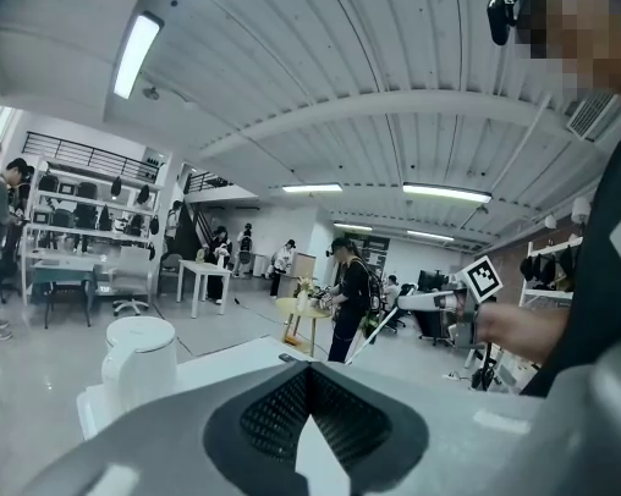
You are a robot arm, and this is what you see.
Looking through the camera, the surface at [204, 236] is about 6162 millimetres away.
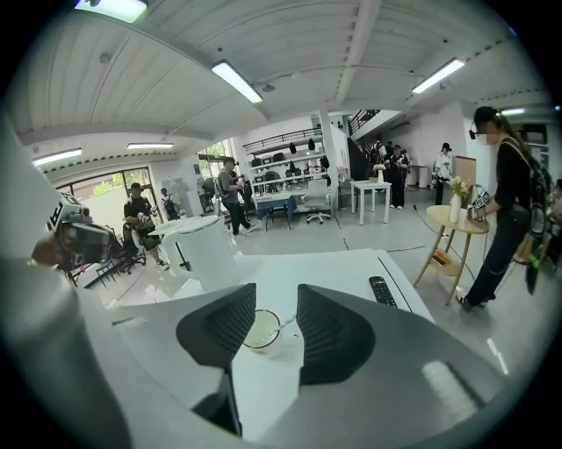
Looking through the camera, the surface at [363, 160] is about 5276 millimetres away.
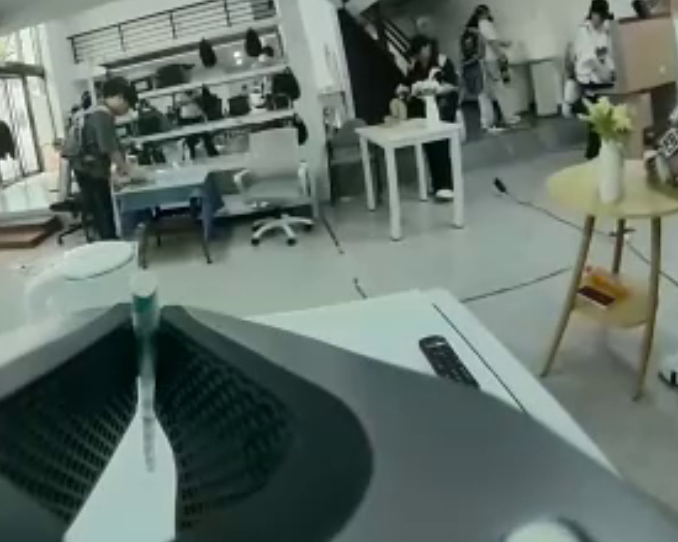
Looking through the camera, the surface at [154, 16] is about 3594 millimetres away.
